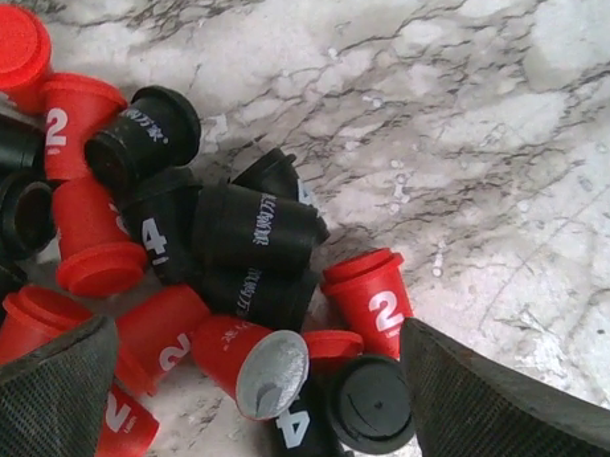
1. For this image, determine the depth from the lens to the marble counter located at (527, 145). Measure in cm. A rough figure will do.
27
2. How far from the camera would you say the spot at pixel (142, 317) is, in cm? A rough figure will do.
19
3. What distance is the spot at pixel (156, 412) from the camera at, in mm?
210
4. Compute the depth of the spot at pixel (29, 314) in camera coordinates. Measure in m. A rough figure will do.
0.18
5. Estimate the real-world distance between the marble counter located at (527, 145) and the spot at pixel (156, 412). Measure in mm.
219
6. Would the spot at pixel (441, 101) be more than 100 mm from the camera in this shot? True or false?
True.
